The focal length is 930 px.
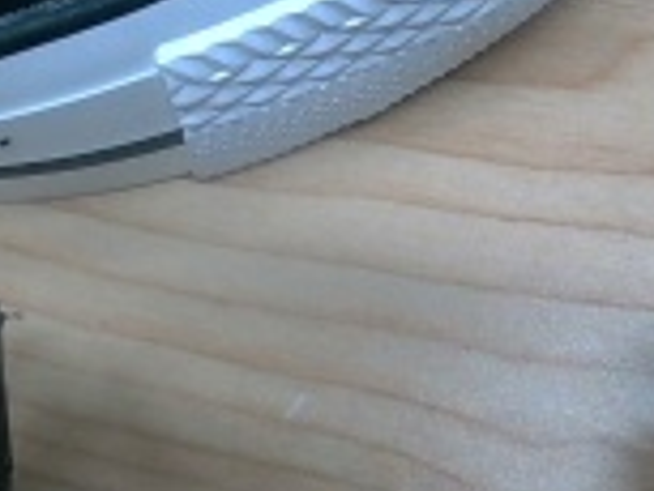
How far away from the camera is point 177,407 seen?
0.106 m

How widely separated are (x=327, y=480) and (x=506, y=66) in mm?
67

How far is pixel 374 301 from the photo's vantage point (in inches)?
4.53

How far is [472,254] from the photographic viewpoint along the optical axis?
4.70 inches

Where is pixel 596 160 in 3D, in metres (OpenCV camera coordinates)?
(0.036, -0.011, 0.128)

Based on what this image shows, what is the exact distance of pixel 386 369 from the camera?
110 mm

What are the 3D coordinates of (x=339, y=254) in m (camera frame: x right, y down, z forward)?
(0.002, 0.001, 0.118)

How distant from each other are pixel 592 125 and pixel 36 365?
0.081 meters

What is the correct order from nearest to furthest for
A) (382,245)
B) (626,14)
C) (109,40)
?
(109,40) < (382,245) < (626,14)

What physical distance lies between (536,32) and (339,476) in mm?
74

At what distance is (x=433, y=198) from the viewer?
124mm

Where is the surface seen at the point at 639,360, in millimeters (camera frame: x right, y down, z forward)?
(37, 14, 113)

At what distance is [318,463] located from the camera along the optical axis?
0.104 meters

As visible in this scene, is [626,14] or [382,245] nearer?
[382,245]

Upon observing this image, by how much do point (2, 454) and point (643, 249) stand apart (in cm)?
8.2

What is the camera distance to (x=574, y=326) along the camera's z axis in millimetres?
115

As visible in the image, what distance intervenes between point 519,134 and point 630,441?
45 millimetres

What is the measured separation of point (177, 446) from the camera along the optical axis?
0.104 meters

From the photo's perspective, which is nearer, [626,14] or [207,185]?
[207,185]

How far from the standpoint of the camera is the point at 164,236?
11.8 centimetres

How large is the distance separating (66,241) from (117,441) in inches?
1.11

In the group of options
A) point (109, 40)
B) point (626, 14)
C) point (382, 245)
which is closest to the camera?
point (109, 40)
